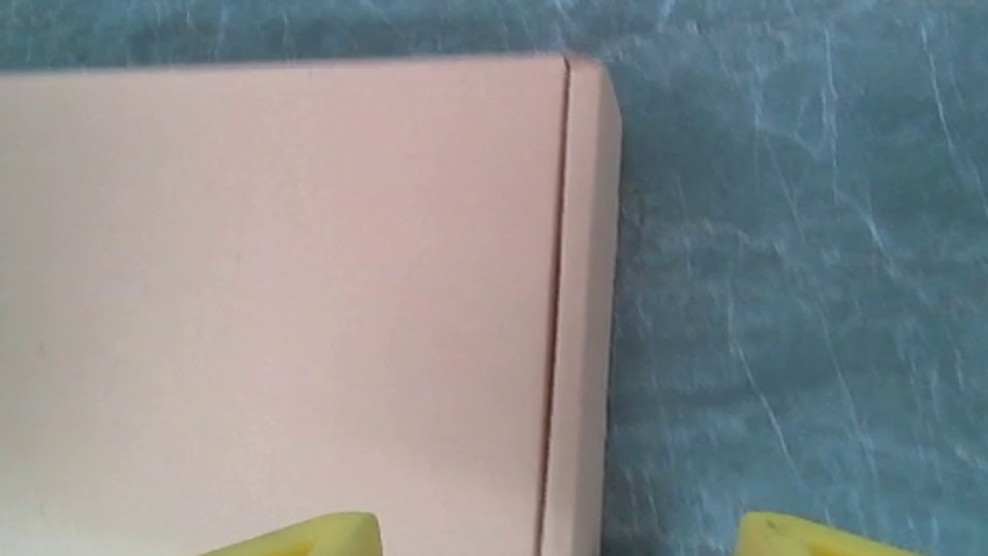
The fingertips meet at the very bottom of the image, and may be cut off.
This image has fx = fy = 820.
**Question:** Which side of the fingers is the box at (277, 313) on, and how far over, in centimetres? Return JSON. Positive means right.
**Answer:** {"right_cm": -5.7}

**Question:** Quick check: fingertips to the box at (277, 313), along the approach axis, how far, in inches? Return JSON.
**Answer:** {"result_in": 2.9}

